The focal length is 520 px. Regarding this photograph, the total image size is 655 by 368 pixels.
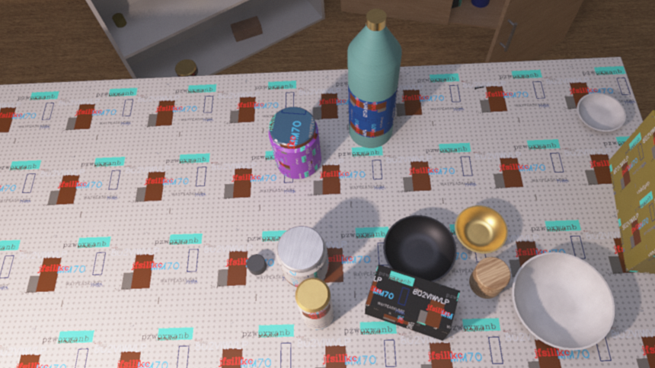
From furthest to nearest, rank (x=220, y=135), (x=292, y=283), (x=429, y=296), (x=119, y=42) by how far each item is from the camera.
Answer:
(x=119, y=42), (x=220, y=135), (x=292, y=283), (x=429, y=296)

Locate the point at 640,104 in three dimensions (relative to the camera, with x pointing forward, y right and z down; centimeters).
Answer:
(194.8, 116.5, -29.6)

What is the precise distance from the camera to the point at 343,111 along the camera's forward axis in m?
1.08

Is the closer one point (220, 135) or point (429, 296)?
point (429, 296)

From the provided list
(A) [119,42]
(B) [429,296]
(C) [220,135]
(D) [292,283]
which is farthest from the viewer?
(A) [119,42]

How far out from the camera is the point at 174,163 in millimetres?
1045

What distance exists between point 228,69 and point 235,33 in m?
0.15

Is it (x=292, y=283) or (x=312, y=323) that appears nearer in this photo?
(x=312, y=323)

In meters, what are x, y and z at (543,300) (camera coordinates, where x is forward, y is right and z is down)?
(0.884, 0.365, 0.198)

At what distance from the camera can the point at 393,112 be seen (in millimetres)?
970

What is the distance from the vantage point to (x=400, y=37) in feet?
7.04

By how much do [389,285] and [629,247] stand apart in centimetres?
42.6

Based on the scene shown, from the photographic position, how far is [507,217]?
0.96m

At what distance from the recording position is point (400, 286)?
836 mm

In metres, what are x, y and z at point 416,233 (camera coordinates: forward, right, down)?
(0.948, 0.160, 0.089)

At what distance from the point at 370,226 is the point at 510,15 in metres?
1.06

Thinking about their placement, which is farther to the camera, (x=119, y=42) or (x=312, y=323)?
(x=119, y=42)

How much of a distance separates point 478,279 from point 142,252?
0.60 metres

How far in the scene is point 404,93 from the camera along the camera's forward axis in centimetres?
109.6

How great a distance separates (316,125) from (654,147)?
1.822 ft

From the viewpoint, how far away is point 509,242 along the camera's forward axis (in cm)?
93.7

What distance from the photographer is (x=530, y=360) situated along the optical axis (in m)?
0.85

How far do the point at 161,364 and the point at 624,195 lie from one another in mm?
852
